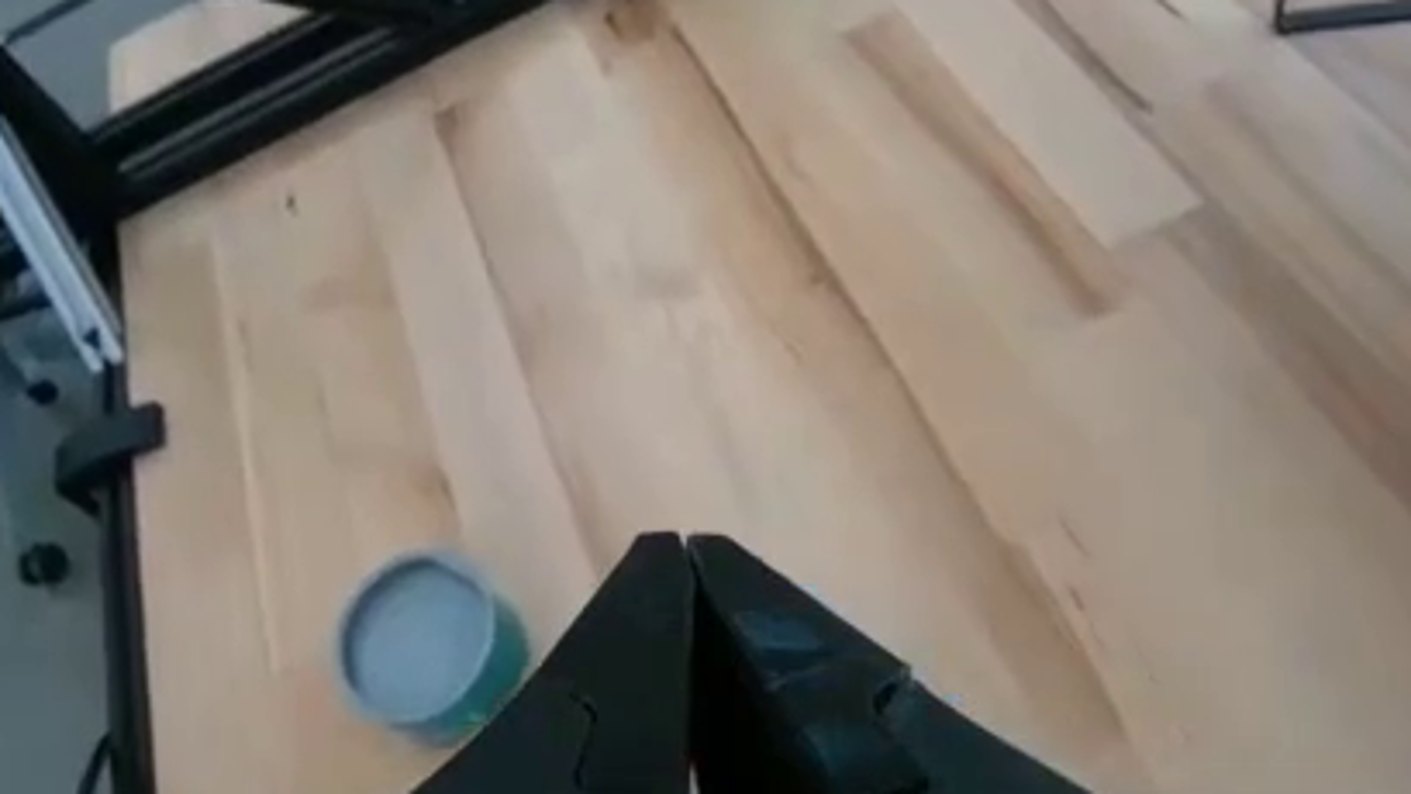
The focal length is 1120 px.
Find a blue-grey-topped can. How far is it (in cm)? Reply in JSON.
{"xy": [432, 640], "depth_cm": 40.5}
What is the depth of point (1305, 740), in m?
0.324
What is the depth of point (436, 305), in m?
0.534
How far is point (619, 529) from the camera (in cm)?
43.7
